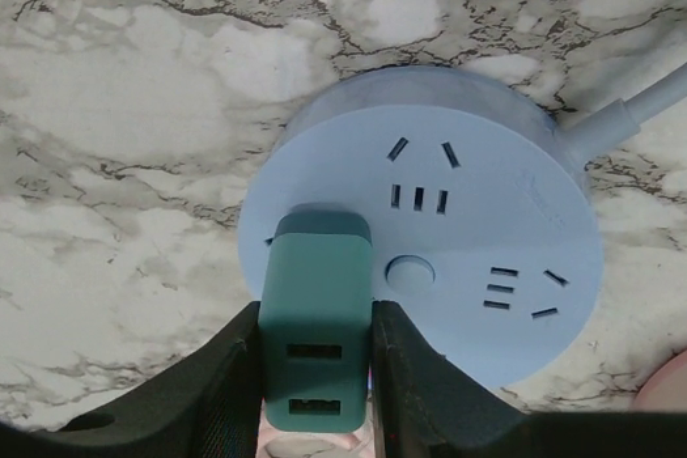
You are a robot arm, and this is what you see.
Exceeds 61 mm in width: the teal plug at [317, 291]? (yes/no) no
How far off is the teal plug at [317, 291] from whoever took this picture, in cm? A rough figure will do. 13 cm.
